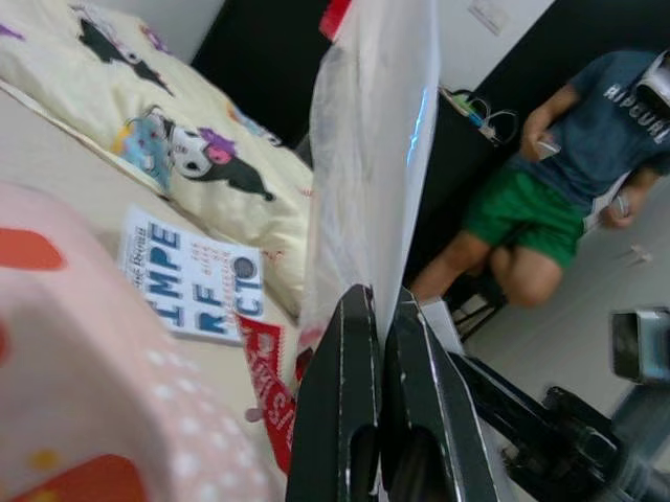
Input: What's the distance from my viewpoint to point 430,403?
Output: Roughly 0.068 metres.
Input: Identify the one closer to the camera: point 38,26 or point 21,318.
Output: Point 21,318.
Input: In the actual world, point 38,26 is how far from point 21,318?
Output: Roughly 0.803 metres.
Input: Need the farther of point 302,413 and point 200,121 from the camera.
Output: Point 200,121.
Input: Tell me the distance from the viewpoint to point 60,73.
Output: Roughly 0.721 metres.
